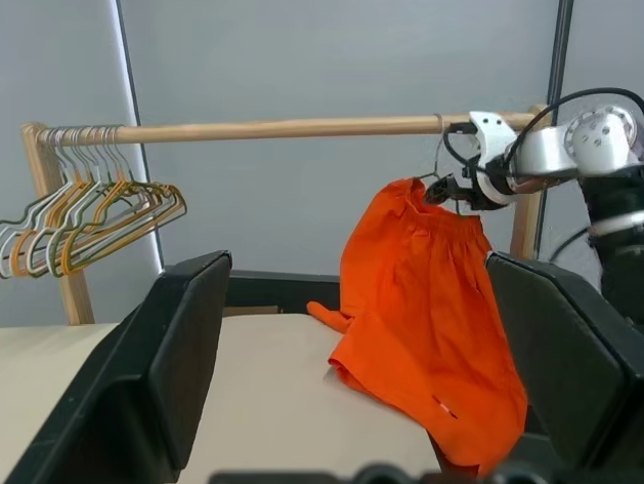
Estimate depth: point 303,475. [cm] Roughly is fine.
5 centimetres
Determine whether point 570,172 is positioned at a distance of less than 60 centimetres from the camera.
yes
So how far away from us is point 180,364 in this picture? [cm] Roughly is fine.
7 centimetres
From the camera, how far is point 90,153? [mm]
612 millimetres
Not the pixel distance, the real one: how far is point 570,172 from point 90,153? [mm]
641 millimetres
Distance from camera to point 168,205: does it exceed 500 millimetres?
yes
